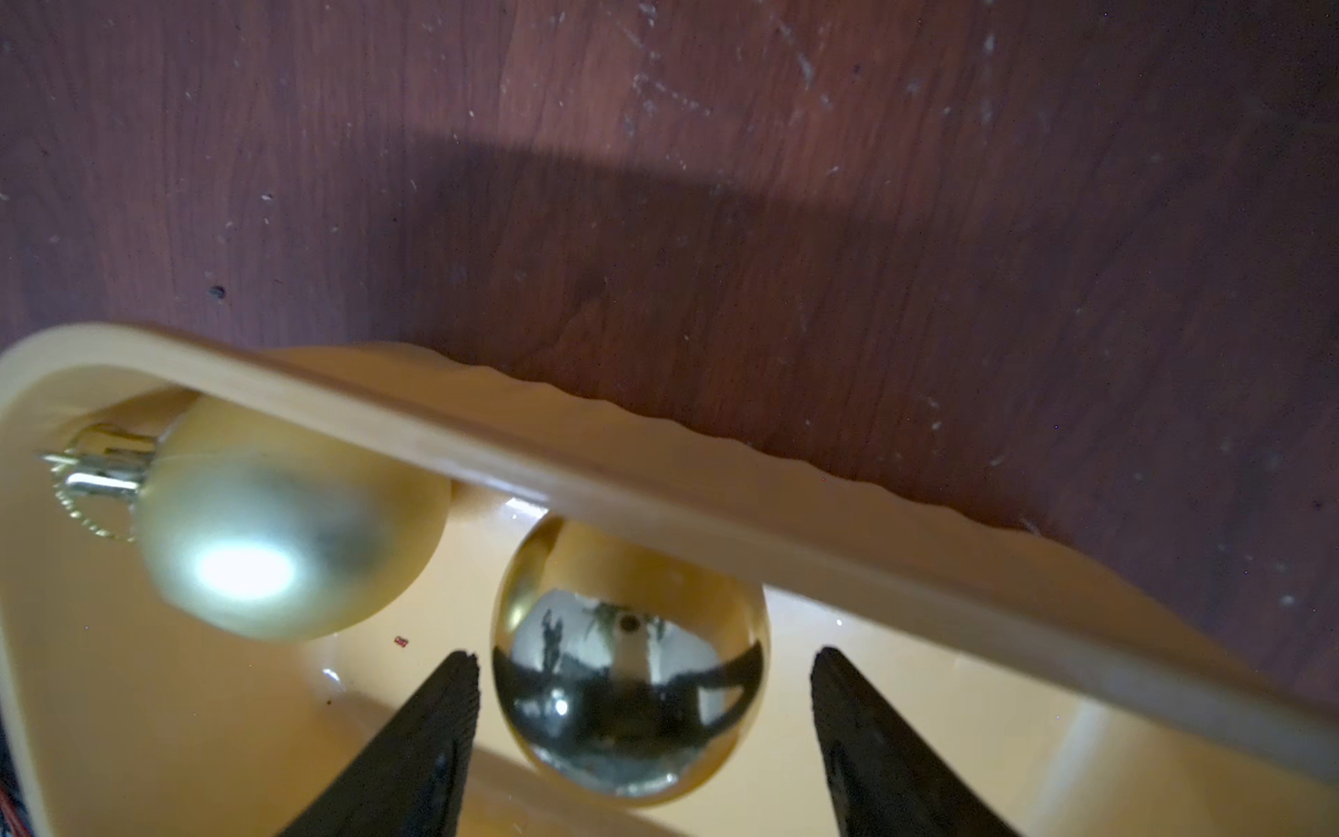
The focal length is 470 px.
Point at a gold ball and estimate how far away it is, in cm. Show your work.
Location: (630, 637)
Edges: (493, 626), (752, 716)
Apparent size = sqrt((752 - 493)**2 + (716 - 626)**2) = 274 px
Real size ~ 5.0 cm
Distance from the camera = focal length * real size / apparent size = 470 * 5.0 / 274 = 8.6 cm
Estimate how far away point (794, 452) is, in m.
0.11
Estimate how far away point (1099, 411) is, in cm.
9.8
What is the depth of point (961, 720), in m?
0.12
